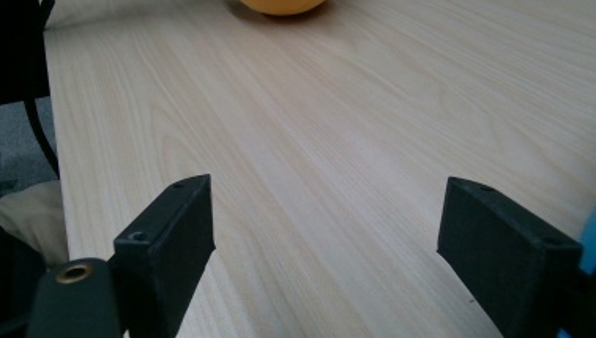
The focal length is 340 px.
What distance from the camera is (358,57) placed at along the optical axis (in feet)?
0.921

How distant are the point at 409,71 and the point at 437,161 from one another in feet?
0.315

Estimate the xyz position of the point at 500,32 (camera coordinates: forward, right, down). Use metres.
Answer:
(0.295, 0.174, -0.117)

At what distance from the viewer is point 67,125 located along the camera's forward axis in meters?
0.244

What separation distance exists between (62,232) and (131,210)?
0.171m

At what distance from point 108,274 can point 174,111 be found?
0.665ft

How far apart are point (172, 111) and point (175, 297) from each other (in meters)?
0.197

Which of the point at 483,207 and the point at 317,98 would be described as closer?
the point at 483,207

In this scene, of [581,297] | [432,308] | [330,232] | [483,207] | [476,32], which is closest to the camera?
[581,297]

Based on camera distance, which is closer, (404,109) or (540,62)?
(404,109)

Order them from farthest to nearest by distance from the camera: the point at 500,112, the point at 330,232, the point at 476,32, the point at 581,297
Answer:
the point at 476,32 > the point at 500,112 > the point at 330,232 > the point at 581,297

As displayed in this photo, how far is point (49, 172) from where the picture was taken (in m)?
1.195

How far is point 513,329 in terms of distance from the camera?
72mm

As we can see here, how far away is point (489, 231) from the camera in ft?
0.262

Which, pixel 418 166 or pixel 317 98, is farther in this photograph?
pixel 317 98

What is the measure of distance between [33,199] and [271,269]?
0.308 m

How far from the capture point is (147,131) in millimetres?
233

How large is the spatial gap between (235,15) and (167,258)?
33.9 centimetres

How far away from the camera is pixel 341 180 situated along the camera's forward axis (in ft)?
0.629

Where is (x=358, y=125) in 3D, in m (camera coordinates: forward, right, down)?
(0.223, 0.039, -0.028)

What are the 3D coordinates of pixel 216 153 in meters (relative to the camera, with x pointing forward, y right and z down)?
(0.213, -0.051, -0.009)

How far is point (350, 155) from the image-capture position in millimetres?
205

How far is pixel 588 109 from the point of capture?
218 mm
